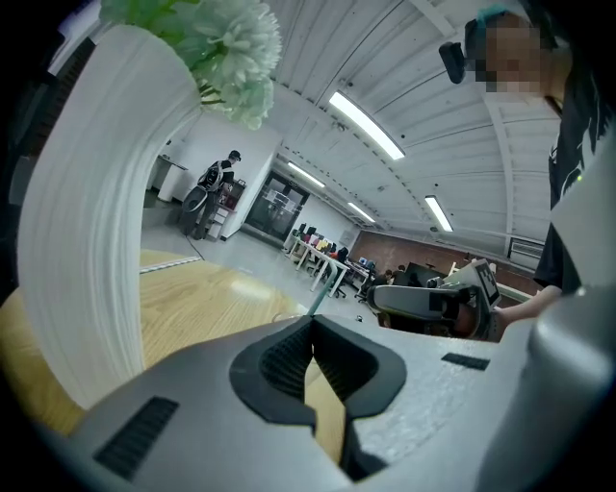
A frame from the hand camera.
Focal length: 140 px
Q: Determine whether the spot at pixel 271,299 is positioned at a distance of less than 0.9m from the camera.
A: Yes
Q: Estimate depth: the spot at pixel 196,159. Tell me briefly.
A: Maybe 2.39m.
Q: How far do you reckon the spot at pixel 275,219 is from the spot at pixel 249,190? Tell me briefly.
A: roughly 1.84m
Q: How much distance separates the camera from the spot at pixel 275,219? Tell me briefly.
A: About 4.82m from the camera.
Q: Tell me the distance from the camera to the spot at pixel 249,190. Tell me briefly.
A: Maybe 3.03m.
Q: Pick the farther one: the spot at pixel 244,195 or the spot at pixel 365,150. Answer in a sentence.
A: The spot at pixel 244,195 is deeper.
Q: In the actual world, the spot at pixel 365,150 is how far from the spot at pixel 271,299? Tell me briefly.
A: 3.06m or so.
